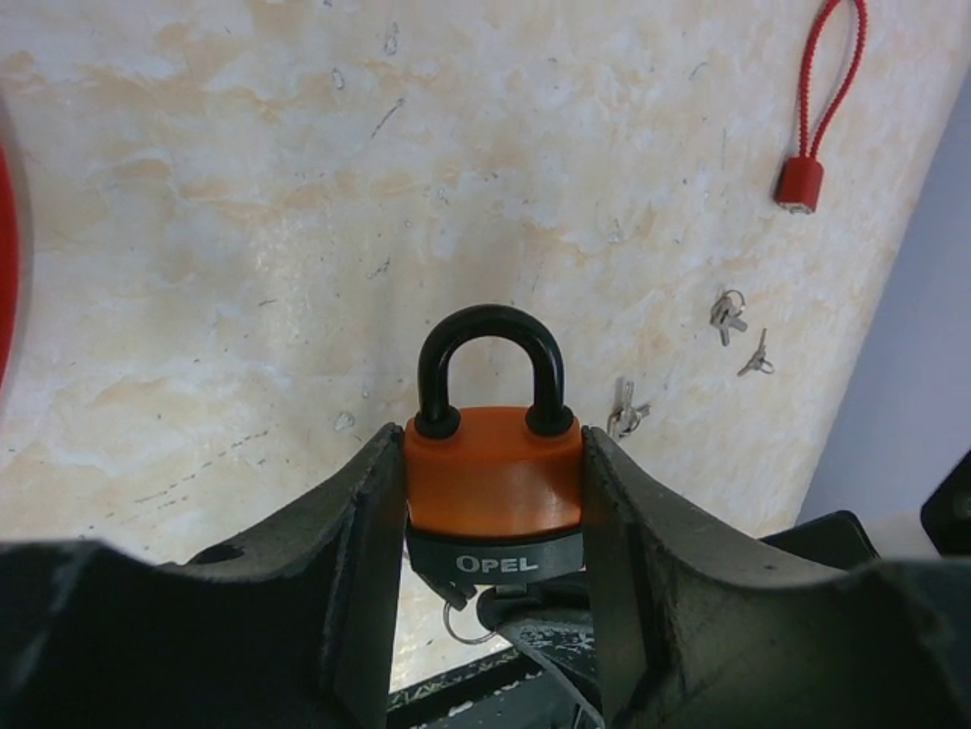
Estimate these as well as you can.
(1) For a 2 in opening, is the padlock @ <493, 477> narrow enough?
Solution: yes
(2) Work out how far the padlock @ <493, 477> is from the camera's viewpoint. Give it in inches. Number only.
Solution: 5.0
